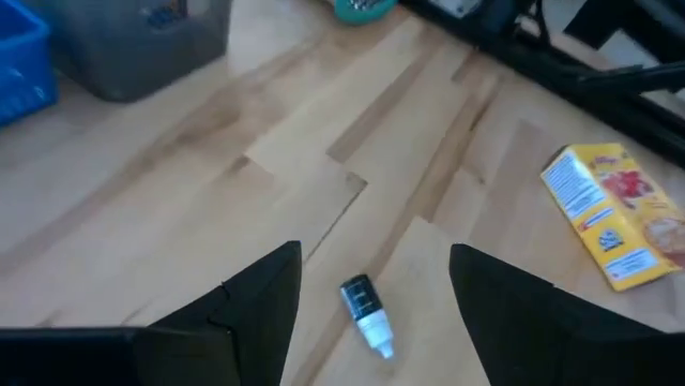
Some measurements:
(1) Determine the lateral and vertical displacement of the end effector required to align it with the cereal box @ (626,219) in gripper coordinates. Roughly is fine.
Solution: 207 mm right / 52 mm down
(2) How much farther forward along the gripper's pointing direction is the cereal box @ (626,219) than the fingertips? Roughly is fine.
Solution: 148 mm
